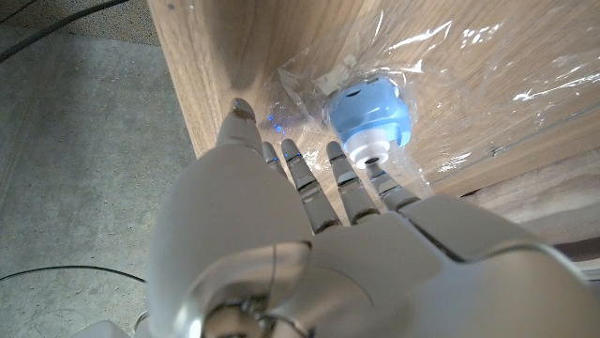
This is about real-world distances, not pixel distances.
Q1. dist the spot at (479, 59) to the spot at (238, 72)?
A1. Roughly 18.4 centimeters.

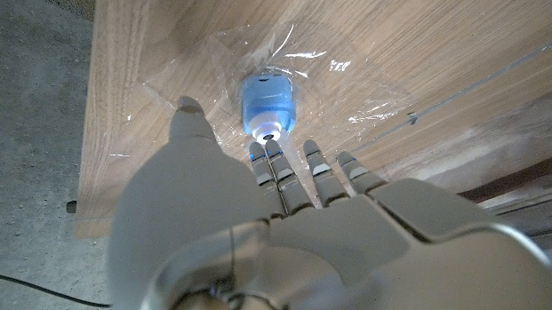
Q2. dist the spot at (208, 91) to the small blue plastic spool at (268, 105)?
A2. Roughly 6.5 centimeters.

